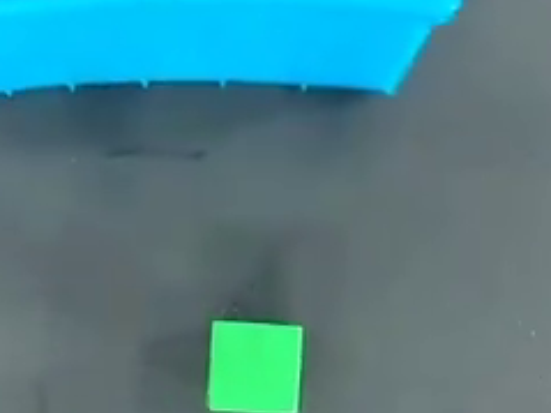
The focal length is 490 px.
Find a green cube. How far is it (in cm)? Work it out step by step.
Pixel: (252, 354)
Edge pixels: (211, 366), (301, 371)
Size in pixels = √((301 - 211)² + (371 - 366)²) = 90 px
Actual size ≈ 2.8 cm
Depth = focal length × actual size / size in pixels = 490 × 2.8 / 90 = 15.2 cm
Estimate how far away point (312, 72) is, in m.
0.18
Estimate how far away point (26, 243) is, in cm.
17.8
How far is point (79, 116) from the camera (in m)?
0.19
